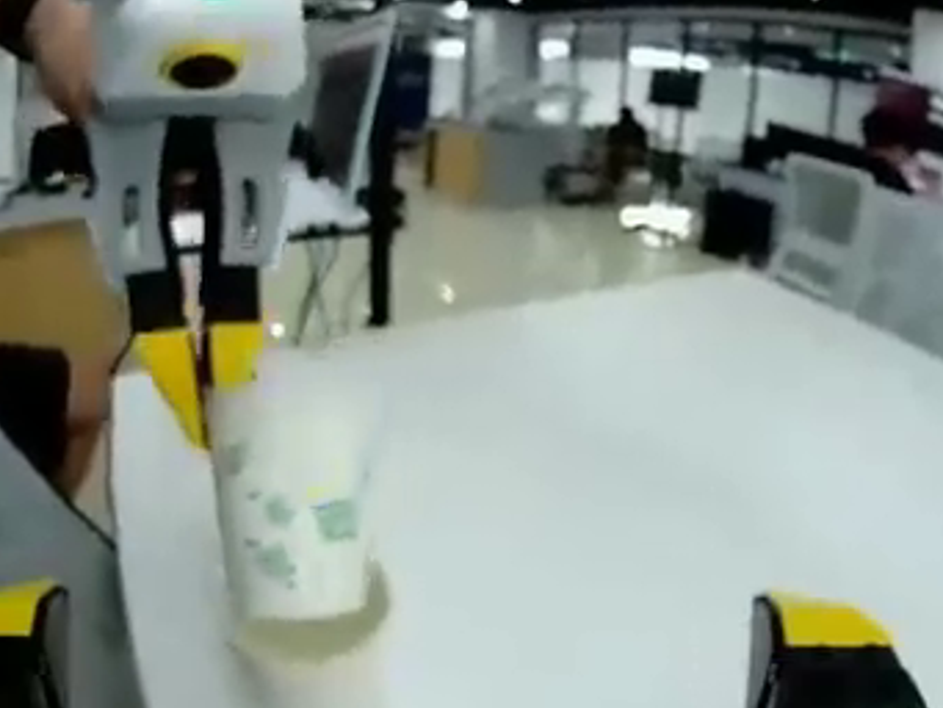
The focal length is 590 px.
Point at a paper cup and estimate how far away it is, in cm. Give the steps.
Pixel: (291, 441)
Opposite edges: (217, 500), (366, 500)
Size in the image = 366 − 217 = 149 px
Real size ≈ 5.5 cm
Distance = focal length × real size / size in the image = 590 × 5.5 / 149 = 21.8 cm
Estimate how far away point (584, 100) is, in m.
5.552
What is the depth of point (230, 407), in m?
0.203
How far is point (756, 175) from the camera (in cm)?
375.5
